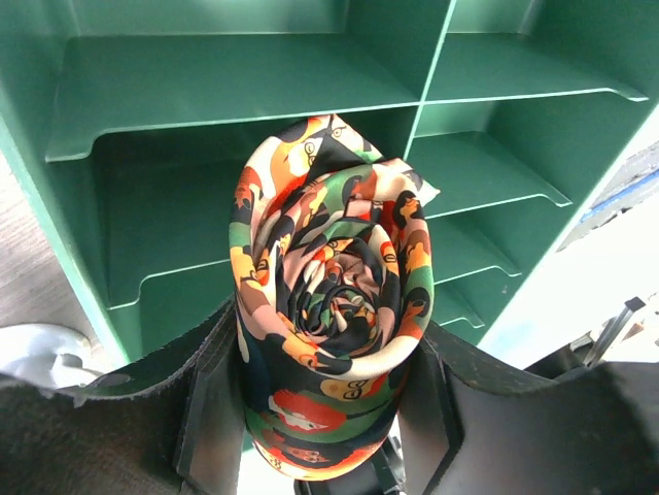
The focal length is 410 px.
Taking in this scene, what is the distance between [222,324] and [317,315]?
0.03 metres

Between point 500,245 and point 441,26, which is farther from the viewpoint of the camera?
point 500,245

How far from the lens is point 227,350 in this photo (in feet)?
0.30

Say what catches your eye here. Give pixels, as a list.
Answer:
- red-orange floral tie [330,299]

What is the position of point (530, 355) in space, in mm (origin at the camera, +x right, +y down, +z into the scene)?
(389, 205, 779)

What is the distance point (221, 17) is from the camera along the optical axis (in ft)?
0.51

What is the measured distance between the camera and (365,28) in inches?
6.52

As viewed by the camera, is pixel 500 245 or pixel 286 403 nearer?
pixel 286 403

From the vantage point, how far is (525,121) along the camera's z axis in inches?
9.14

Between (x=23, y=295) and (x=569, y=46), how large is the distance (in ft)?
1.02

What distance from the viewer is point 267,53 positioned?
15.3 cm

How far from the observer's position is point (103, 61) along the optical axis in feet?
0.43

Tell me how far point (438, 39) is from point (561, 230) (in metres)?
0.14

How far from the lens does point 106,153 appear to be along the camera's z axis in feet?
0.58

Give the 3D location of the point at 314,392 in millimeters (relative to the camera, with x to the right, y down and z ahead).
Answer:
(-3, 30, 85)

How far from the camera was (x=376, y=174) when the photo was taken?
12.3cm

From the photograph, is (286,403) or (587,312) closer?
(286,403)

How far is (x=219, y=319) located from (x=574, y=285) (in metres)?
0.60
